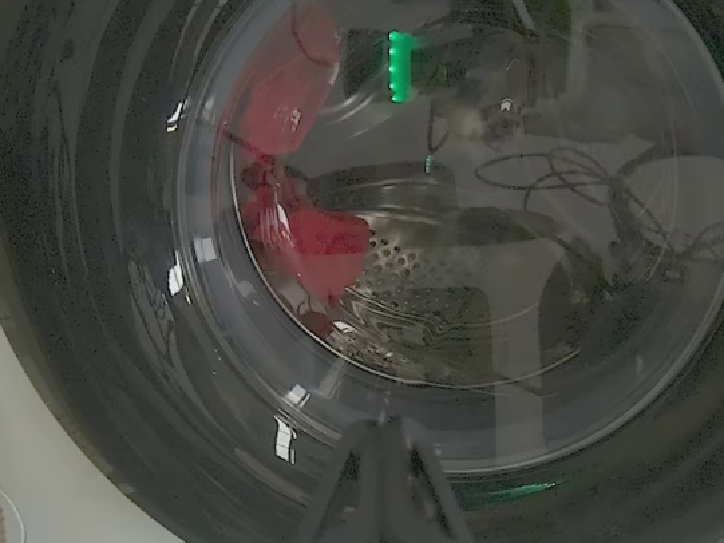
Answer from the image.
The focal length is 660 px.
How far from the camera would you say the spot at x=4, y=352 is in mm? 395 millimetres
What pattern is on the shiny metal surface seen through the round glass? It is dotted with many small round holes.
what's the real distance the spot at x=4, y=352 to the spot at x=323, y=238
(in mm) 200 millimetres
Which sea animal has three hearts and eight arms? An octopus
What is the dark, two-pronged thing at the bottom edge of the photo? The robot's or hand-held gripper
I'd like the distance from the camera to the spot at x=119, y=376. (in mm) 340 millimetres
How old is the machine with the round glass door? I can't tell the machine's age from the photo.
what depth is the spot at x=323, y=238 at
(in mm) 412 millimetres
